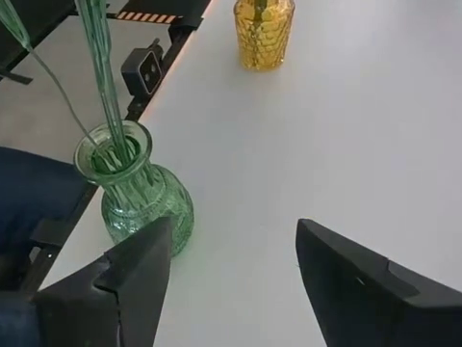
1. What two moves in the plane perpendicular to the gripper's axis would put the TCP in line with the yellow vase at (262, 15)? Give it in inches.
Right 2.1 inches, up 4.1 inches.
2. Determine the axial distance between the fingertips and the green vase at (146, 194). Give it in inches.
4.1 inches.
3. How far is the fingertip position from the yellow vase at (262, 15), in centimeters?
33.7 centimeters.
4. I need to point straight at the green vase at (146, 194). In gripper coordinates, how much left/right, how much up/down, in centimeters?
Left 5.4 centimeters, down 3.4 centimeters.
